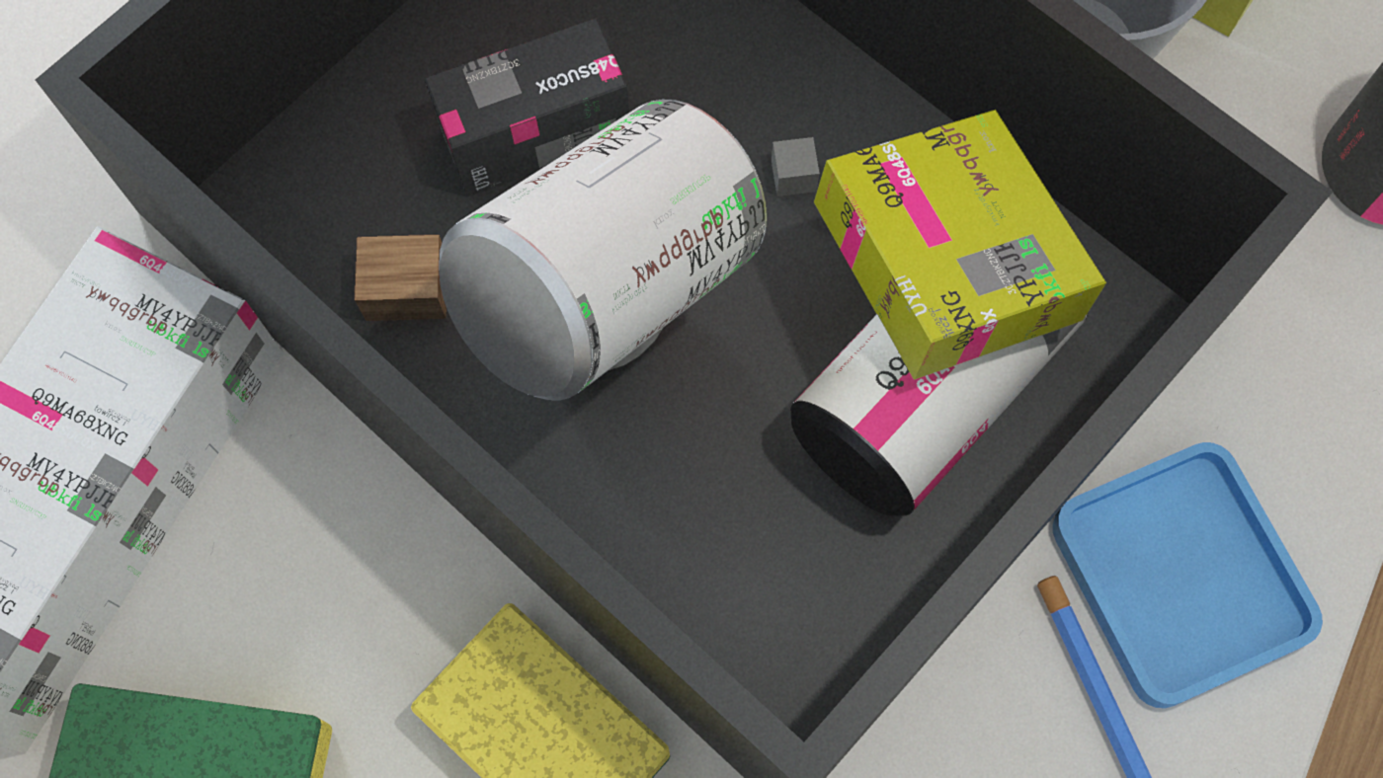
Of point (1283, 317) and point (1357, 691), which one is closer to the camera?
point (1283, 317)

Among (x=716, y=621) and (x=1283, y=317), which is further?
(x=1283, y=317)

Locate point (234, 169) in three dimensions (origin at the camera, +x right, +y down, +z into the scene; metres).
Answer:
(-0.212, -0.102, 0.735)

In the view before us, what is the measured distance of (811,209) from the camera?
2.382 ft

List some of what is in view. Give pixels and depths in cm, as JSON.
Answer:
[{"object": "can", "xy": [602, 248], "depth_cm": 55.1}, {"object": "sponge", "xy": [533, 710], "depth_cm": 63.1}]

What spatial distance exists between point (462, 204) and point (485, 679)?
8.77 inches

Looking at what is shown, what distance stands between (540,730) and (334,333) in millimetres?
177

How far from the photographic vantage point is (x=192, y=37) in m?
0.656

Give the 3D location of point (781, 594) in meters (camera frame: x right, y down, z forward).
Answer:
(0.038, 0.087, 0.668)

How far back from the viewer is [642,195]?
0.567m

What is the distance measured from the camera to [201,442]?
67.1 centimetres

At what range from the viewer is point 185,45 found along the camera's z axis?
65.6cm

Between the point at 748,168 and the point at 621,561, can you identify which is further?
the point at 621,561

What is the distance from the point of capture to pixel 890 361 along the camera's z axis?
2.078ft

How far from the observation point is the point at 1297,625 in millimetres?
662

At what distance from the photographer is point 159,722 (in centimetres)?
62.9

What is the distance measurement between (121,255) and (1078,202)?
414mm

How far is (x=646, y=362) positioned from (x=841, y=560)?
0.122 metres
